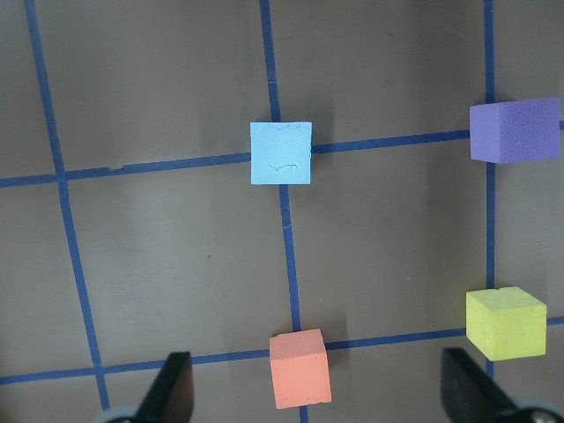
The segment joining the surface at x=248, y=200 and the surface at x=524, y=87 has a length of 0.323 m.
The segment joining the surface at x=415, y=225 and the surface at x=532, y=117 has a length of 0.156 m.
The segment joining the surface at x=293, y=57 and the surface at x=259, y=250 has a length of 0.211 m.
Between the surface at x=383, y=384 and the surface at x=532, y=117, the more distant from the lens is the surface at x=383, y=384.
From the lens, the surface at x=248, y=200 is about 0.454 m away.
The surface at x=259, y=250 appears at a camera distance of 0.464 m.
